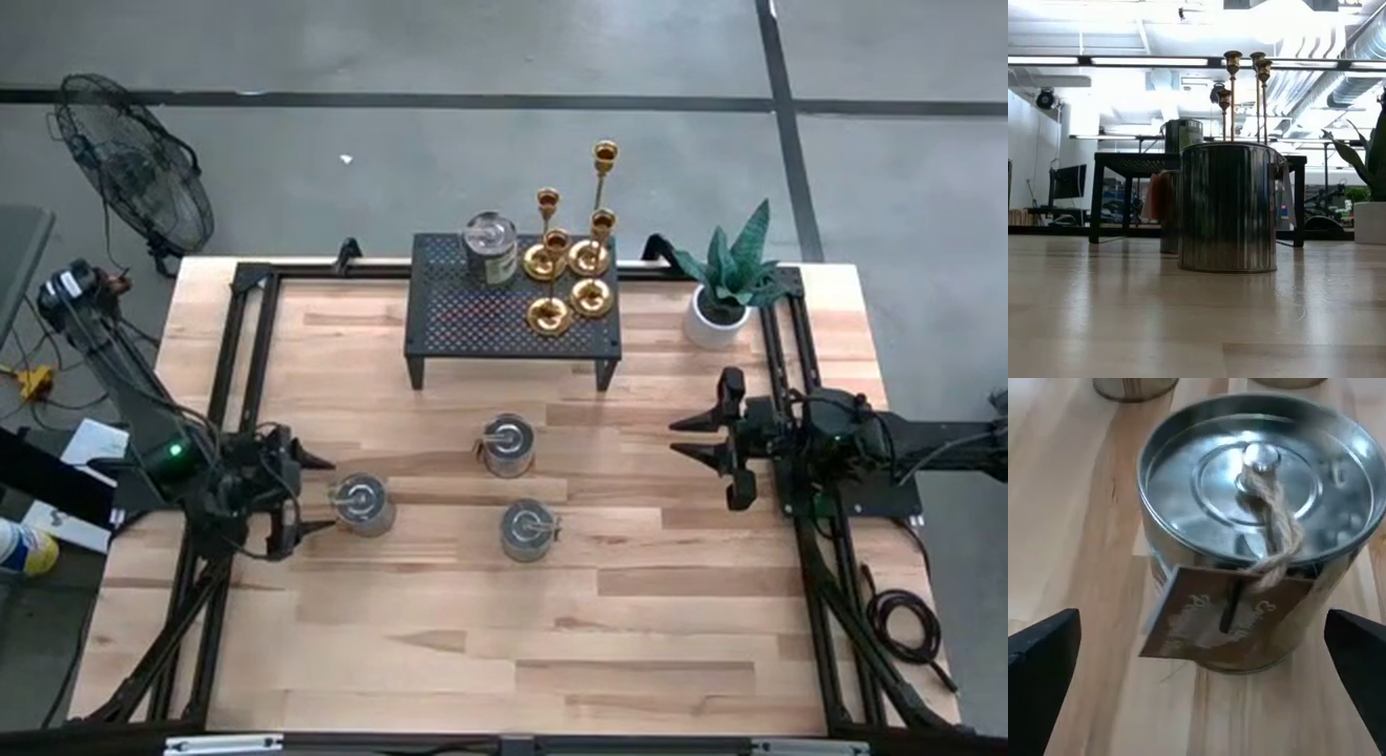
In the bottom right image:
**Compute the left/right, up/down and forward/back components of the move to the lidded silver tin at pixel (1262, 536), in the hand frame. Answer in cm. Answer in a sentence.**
It needs 1cm to the right, 3cm up and 1cm back.

